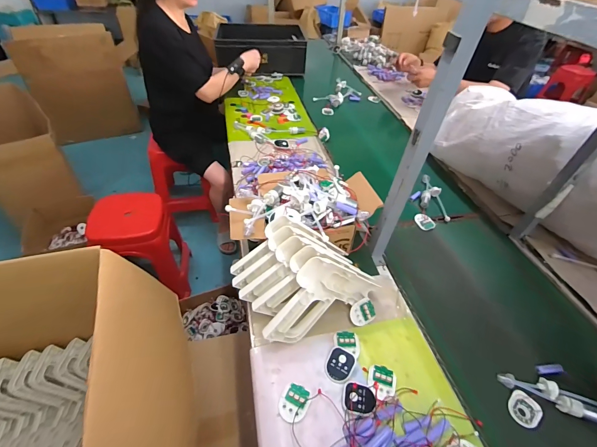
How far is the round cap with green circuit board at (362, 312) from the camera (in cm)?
62.1
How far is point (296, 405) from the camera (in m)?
0.504
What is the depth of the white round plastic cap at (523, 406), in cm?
54.1
